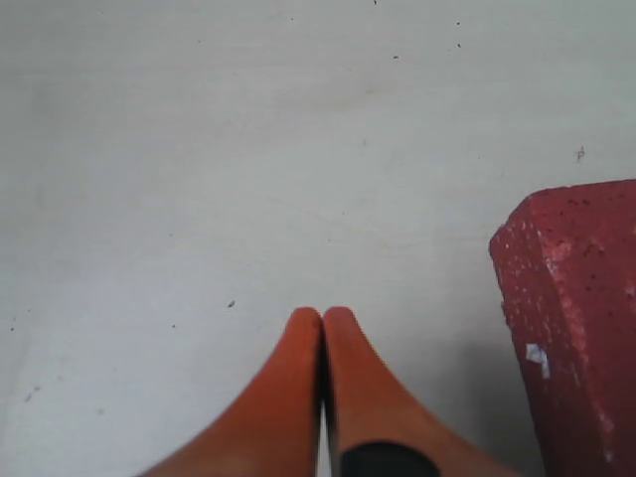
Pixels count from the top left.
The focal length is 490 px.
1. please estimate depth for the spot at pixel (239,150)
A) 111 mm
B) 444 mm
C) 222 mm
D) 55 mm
C)
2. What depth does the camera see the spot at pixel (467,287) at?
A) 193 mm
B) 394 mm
A)
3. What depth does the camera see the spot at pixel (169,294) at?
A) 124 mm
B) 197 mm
B)
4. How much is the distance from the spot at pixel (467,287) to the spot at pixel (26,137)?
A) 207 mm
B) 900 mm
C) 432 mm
A)
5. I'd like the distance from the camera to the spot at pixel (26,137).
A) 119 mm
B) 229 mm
B)
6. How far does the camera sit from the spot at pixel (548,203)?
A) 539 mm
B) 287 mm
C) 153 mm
C)
